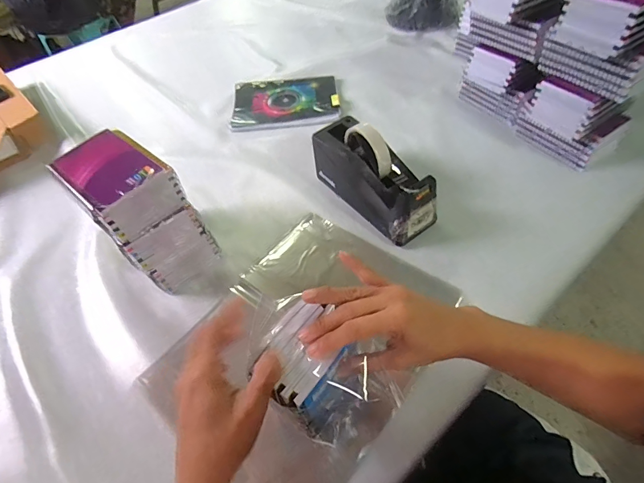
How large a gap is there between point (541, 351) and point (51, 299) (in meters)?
0.606

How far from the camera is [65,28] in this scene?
163.2 cm

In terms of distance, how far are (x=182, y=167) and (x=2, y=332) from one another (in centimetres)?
34.6

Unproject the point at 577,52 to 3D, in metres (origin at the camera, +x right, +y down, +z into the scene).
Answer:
(0.342, -0.254, 0.487)

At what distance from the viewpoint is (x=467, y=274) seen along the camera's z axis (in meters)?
0.487

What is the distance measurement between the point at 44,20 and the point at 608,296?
8.148 feet

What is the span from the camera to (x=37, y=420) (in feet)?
1.375

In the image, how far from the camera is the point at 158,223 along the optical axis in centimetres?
43.4

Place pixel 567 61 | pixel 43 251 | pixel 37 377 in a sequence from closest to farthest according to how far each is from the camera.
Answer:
pixel 37 377 < pixel 567 61 < pixel 43 251

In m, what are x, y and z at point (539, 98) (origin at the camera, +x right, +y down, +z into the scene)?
(0.326, -0.214, 0.546)

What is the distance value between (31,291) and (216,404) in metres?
0.439

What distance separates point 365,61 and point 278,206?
16.75 inches

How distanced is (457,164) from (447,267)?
7.81 inches

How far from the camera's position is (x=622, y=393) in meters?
0.292

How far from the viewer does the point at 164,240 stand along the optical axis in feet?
1.486

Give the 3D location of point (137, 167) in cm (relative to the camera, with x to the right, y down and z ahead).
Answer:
(-20.9, -8.4, 41.1)

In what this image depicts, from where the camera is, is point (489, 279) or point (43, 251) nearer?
point (489, 279)

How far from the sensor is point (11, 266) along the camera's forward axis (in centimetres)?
56.0

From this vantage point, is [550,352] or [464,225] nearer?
[550,352]

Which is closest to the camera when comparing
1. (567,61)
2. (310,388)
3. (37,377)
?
(310,388)

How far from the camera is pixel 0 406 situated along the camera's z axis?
0.421m

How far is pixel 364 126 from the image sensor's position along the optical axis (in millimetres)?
489

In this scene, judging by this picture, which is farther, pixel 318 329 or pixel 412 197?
pixel 412 197
